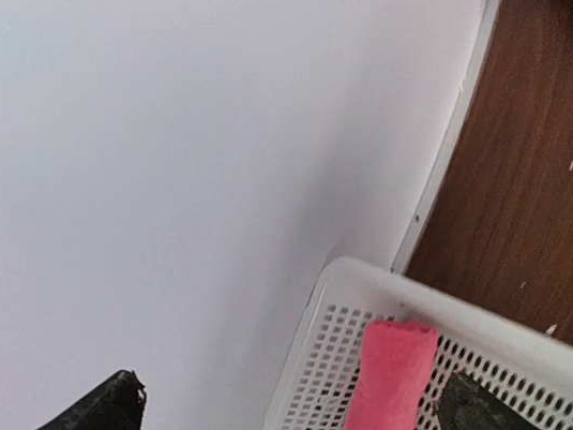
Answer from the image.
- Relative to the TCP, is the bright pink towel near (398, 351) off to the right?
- yes
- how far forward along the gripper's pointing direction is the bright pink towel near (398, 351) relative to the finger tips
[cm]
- ~14.7 centimetres
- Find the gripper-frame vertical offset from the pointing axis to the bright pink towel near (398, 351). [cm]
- down: 13.9 centimetres
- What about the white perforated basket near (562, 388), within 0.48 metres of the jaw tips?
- yes
